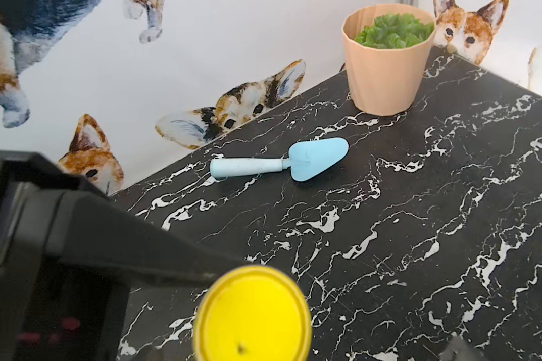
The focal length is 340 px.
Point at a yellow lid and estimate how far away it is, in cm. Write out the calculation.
Position in the image: (253, 331)
Edges: (193, 334), (310, 334)
Size in pixels = 310 - 193 = 117 px
Physical size: about 3.3 cm
Distance from the camera = focal length * physical size / size in pixels = 340 * 3.3 / 117 = 9.6 cm
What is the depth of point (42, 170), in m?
0.115
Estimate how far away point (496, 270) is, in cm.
37.7
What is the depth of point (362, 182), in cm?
47.2
